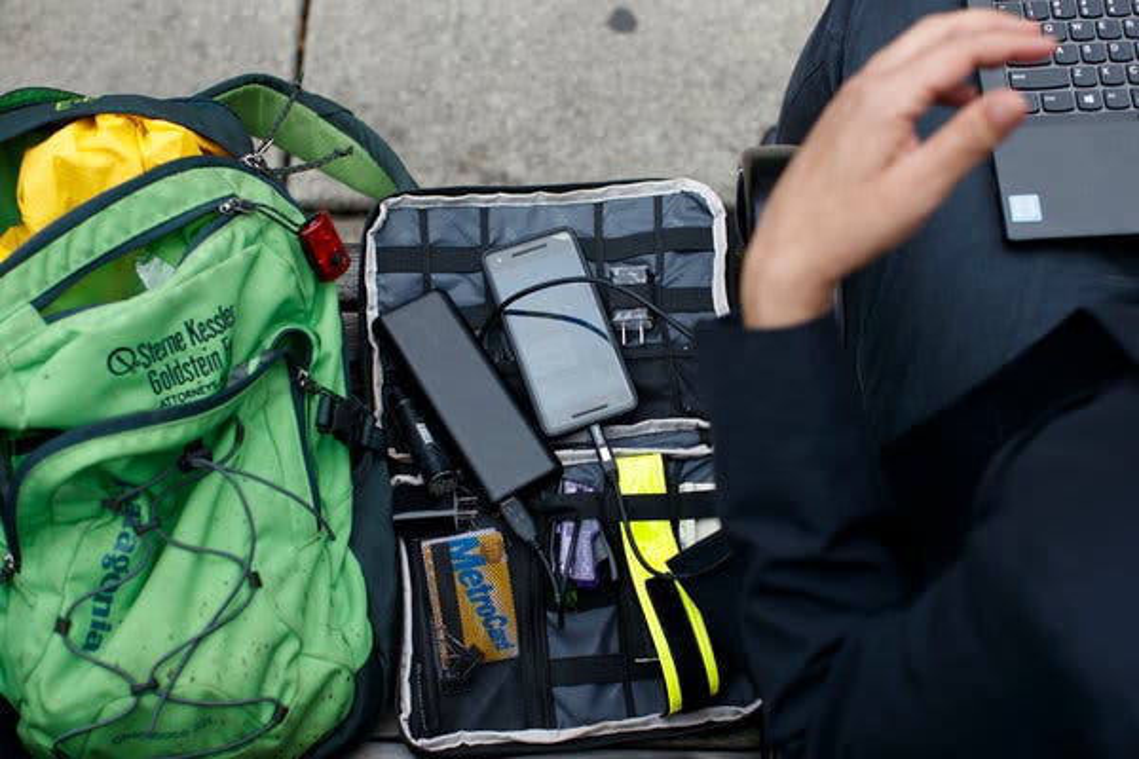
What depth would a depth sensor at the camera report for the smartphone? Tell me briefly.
I'd say 4.1 ft.

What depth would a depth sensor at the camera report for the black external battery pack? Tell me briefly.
I'd say 4.0 ft.

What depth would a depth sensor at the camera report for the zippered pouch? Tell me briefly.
I'd say 3.9 ft.

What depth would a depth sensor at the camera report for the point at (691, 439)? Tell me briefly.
I'd say 4.0 ft.

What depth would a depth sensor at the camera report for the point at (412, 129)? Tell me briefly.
I'd say 5.1 ft.

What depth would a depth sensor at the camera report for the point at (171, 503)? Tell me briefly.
I'd say 3.7 ft.

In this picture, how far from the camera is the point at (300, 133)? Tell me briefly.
I'd estimate 4.2 ft.

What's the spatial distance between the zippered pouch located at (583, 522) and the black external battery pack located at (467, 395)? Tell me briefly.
Approximately 0.4 ft.

